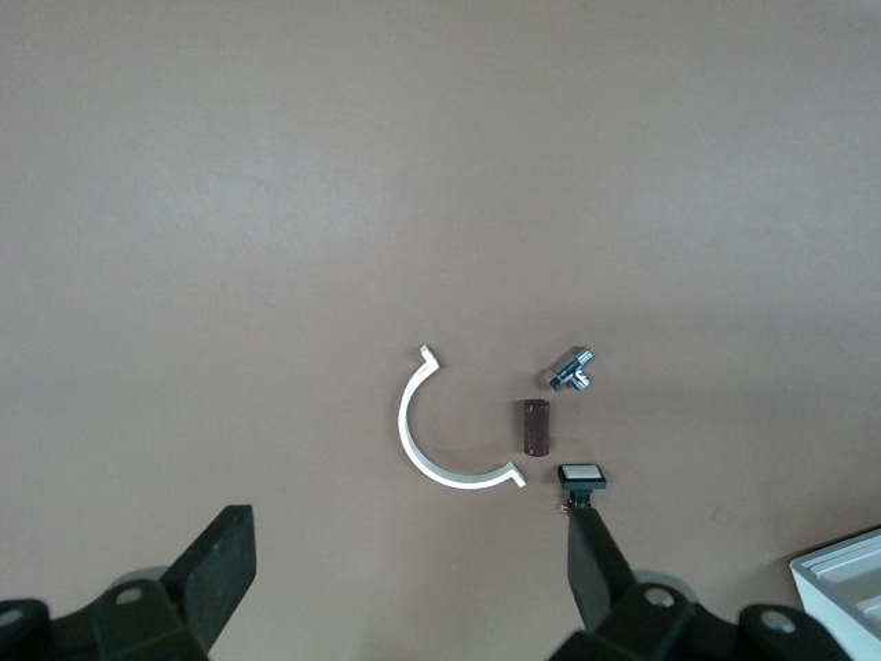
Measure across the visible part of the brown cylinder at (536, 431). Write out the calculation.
True span ≈ 6.5 cm
Endpoints: (536, 400), (536, 456)
Apparent span = 456 - 400 = 56 px
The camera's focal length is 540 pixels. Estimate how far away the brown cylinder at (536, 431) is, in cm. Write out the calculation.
Distance = focal length · true span / apparent span = 540 · 6.5 / 56 = 62.7 cm
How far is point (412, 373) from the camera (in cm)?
62.2
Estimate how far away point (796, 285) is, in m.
0.603
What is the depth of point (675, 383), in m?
0.622
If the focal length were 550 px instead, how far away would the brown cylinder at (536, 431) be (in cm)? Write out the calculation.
Distance = focal length · true span / apparent span = 550 · 6.5 / 56 = 63.8 cm
